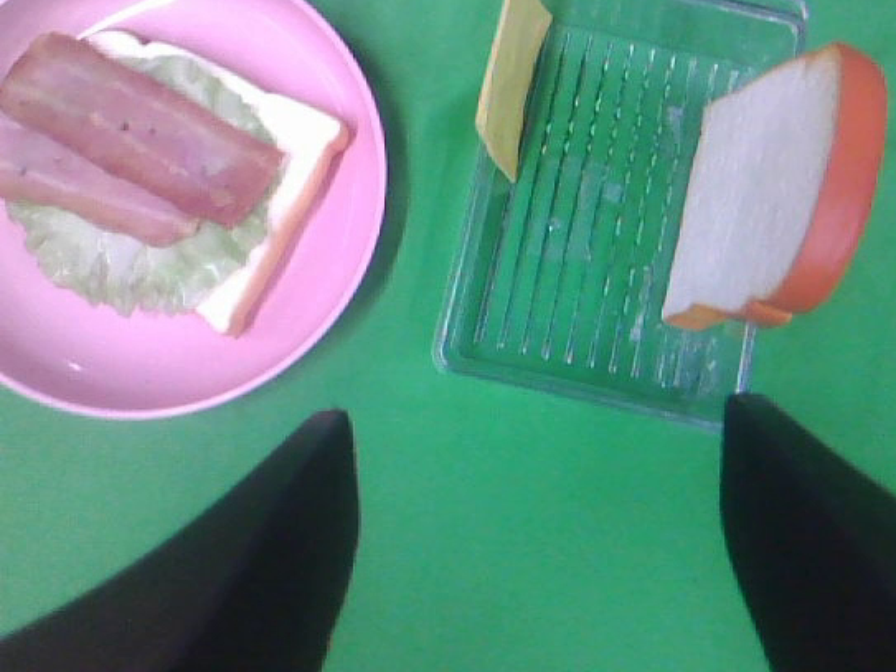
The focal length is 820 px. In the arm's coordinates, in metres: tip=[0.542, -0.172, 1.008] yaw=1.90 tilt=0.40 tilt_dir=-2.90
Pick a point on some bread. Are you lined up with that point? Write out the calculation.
Bread: pixel (786, 160)
Going straight down, the gripper lands at: (491, 329)
Offset right in the image: about 0.106 m
Offset up in the image: about 0.068 m
Image right, in the arm's axes = (cos(yaw), sin(yaw)) = (cos(1.90), sin(1.90)) = (-0.323, 0.946)
Image up, in the arm's axes = (-sin(yaw), cos(yaw)) = (-0.946, -0.323)
Move = offset right * image right + offset up * image up = 0.106 * (-0.323, 0.946) + 0.068 * (-0.946, -0.323) = (-0.099, 0.078) m
Target = tip + move = (0.542, -0.172) + (-0.099, 0.078) = (0.443, -0.094) m
Length of the move = sqrt((-0.099)^2 + 0.078^2) = 0.126 m
Lined up (within 0.02 m)? 0.126 >= 0.02, so no
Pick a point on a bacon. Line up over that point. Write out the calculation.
Bacon: pixel (137, 127)
Going straight down, the gripper lands at: (491, 329)
Offset right in the image: about -0.157 m
Offset up in the image: about 0.089 m
Image right, in the arm's axes = (cos(yaw), sin(yaw)) = (cos(1.90), sin(1.90)) = (-0.323, 0.946)
Image up, in the arm's axes = (-sin(yaw), cos(yaw)) = (-0.946, -0.323)
Move = offset right * image right + offset up * image up = -0.157 * (-0.323, 0.946) + 0.089 * (-0.946, -0.323) = (-0.033, -0.177) m
Target = tip + move = (0.542, -0.172) + (-0.033, -0.177) = (0.509, -0.349) m
Length of the move = sqrt((-0.033)^2 + (-0.177)^2) = 0.180 m
Lined up before the move (within 0.02 m)? 0.180 >= 0.02, so no
